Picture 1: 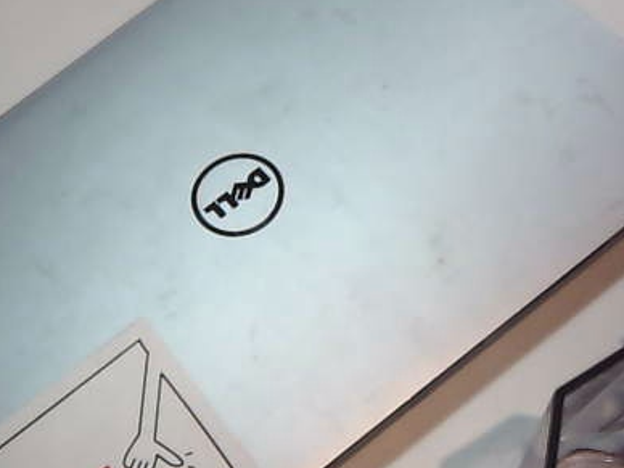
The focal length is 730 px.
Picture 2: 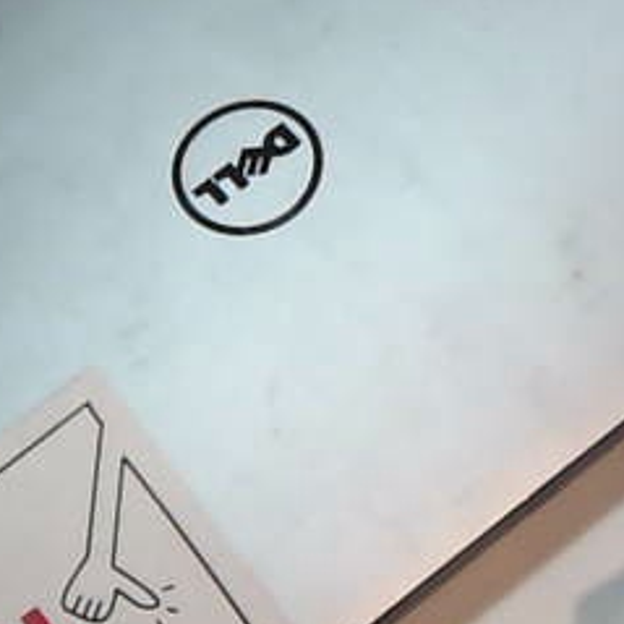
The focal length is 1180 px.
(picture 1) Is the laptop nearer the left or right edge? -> left
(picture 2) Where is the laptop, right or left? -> left
